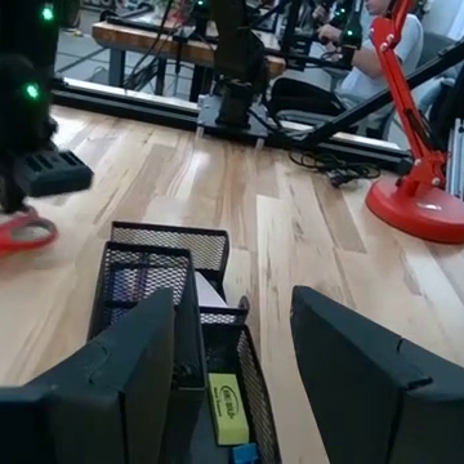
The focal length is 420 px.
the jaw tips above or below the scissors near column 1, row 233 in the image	below
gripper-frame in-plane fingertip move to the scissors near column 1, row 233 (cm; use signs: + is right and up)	[-19.5, -7.4]
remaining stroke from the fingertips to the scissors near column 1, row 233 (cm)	26.4
